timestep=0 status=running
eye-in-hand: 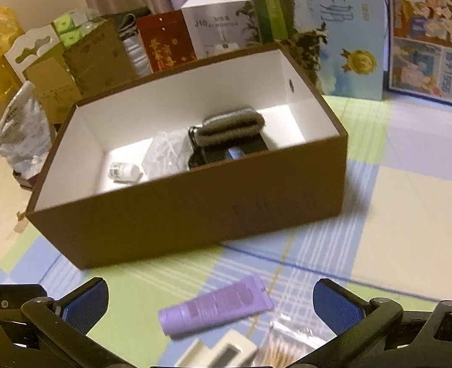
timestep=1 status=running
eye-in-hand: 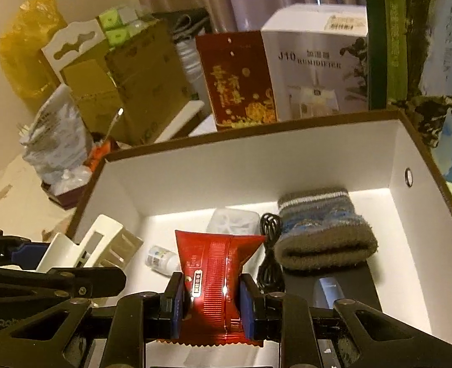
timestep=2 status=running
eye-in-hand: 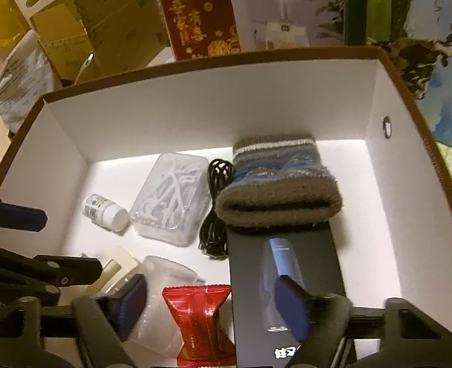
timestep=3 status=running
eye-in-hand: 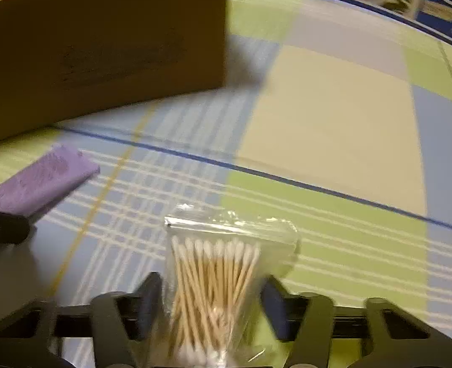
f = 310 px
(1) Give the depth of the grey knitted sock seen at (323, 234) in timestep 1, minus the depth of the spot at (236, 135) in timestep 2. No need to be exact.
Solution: -3 in.
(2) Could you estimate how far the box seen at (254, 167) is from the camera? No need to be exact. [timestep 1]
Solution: 14 in.
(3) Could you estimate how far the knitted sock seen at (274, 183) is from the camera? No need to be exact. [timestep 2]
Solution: 9 in.
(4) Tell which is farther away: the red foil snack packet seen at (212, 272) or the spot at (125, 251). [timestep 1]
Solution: The spot at (125, 251).
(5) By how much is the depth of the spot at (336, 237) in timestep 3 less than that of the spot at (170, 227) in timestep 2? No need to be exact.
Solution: 4 in.
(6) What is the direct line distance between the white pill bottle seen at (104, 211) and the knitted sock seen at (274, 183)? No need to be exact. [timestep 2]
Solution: 7 in.
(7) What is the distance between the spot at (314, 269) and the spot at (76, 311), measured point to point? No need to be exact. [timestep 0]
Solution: 11 in.
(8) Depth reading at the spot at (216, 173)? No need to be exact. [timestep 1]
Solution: 14 in.
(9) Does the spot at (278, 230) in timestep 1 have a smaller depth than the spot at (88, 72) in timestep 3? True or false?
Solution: False.
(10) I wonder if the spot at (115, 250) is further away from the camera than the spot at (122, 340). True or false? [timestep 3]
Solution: True.
